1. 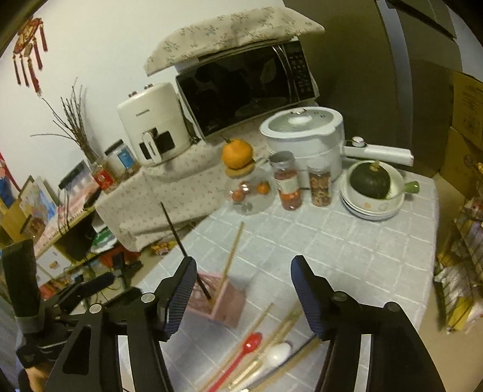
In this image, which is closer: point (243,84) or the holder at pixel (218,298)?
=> The holder at pixel (218,298).
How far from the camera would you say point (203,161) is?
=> 27.7in.
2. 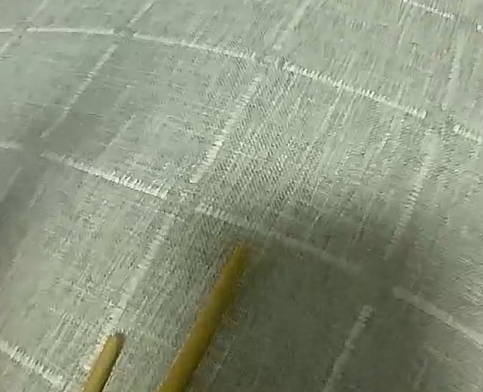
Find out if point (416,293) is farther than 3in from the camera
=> Yes.
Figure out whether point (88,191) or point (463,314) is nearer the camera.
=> Point (463,314).
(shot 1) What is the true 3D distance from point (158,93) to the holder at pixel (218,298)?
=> 25.6in.
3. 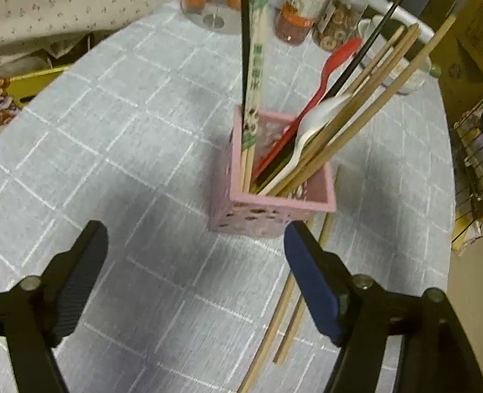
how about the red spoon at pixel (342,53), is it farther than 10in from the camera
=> No.
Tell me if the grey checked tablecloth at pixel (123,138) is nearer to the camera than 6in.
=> No.
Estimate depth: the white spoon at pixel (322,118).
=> 7.3in.
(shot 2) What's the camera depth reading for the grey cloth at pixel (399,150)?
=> 6.3in.
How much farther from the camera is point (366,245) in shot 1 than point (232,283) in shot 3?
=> 3.4in.
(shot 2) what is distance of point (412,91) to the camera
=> 6.8in.
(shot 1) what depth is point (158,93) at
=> 22.2in.
